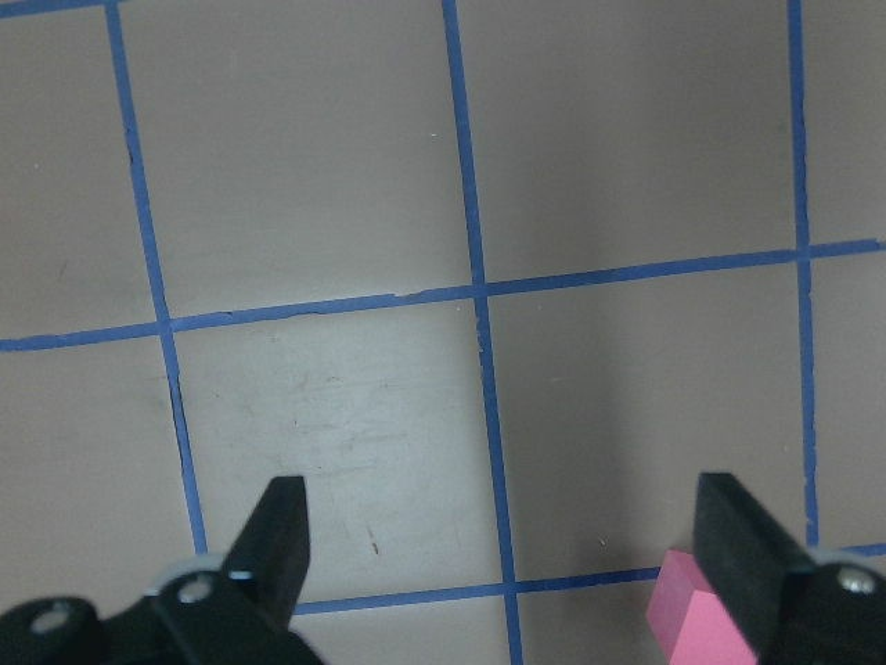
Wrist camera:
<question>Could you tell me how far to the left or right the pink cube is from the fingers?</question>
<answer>Measured sideways from the fingers, the position of the pink cube is 5.9 inches right.</answer>
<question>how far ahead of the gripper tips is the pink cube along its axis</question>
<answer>Measured along the approach axis, the fingertips are short of the pink cube by 9.7 inches.</answer>
